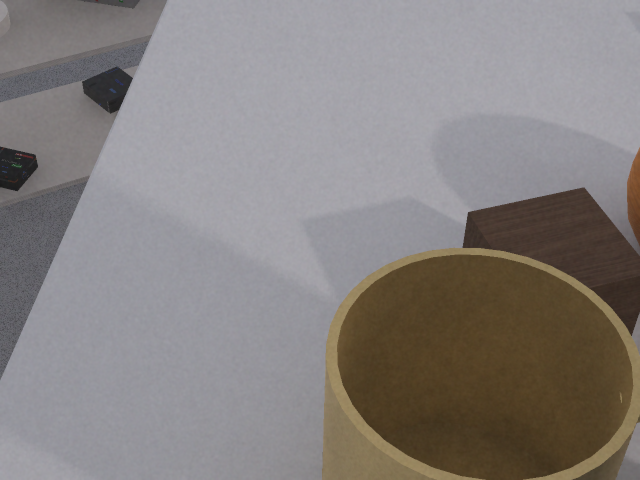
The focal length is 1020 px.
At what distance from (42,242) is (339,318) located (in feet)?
4.580

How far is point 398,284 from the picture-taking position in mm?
302

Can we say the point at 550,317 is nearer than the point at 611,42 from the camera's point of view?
Yes

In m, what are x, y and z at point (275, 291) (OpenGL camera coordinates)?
(-0.018, -0.021, -0.409)

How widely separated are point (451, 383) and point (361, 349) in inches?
1.94

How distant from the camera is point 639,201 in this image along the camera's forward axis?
38.9 cm

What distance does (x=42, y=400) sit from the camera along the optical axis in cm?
36.7

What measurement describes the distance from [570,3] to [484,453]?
324mm

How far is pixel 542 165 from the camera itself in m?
0.471

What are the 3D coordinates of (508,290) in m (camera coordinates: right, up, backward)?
(0.057, -0.015, -0.308)

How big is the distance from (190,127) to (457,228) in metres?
0.140

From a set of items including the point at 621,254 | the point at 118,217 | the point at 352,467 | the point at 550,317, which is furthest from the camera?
the point at 118,217

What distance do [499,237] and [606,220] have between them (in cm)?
4.2

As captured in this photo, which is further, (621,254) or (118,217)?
(118,217)

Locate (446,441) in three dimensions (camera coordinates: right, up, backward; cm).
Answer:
(4.4, -7.0, -35.1)

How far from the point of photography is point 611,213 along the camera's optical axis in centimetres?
44.7

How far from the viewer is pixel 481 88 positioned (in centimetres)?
51.7

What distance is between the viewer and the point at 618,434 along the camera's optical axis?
25.4 cm

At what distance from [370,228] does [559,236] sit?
0.098 m

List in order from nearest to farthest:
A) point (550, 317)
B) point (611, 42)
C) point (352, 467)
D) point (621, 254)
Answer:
point (352, 467) → point (550, 317) → point (621, 254) → point (611, 42)

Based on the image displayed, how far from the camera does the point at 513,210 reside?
0.374m

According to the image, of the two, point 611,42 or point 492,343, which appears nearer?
point 492,343

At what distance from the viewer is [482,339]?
326 millimetres
